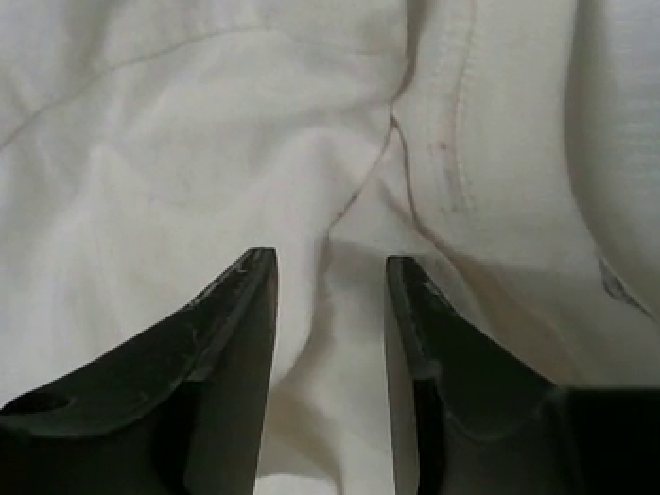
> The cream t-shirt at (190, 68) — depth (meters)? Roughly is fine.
Estimated at 0.17m.
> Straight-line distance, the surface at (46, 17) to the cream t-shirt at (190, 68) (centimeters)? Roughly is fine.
Approximately 3cm.
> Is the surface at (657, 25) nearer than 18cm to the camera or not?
Yes.
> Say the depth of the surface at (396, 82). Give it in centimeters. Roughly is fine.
Around 15cm.
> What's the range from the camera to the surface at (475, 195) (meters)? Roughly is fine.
0.15m from the camera.
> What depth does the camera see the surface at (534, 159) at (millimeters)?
I'd estimate 142mm.
